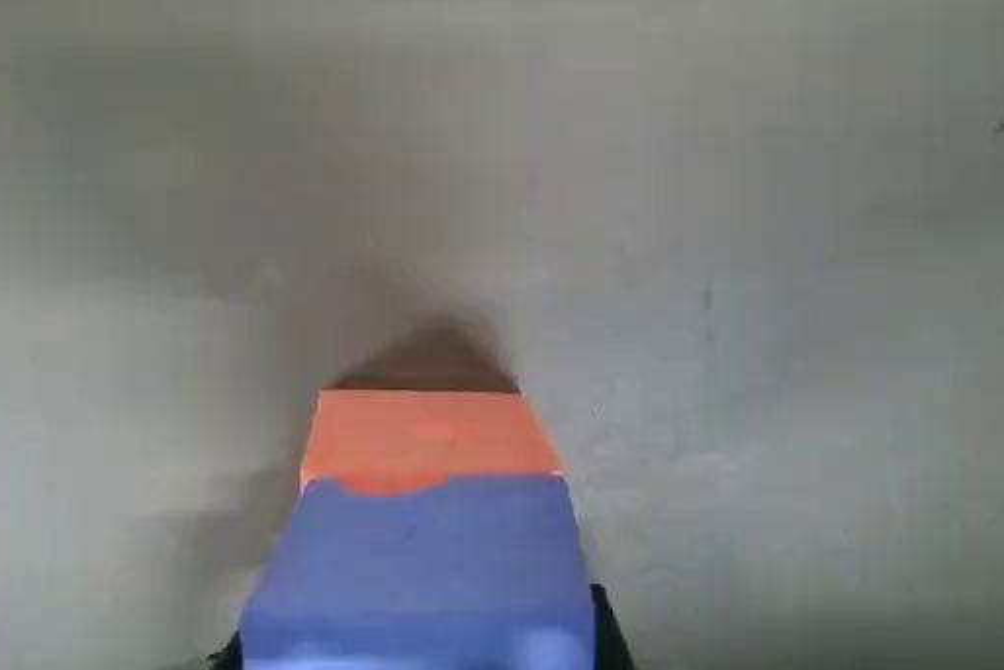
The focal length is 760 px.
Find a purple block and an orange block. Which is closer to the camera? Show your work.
Purple block: at (415, 625), depth ~ 11.4 cm
Orange block: at (382, 439), depth ~ 18.9 cm
Depths: 11.4 < 18.9
Closer to the camera: purple block
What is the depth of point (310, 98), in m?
0.21
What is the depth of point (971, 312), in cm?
24.0
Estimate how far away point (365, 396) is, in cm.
22.4
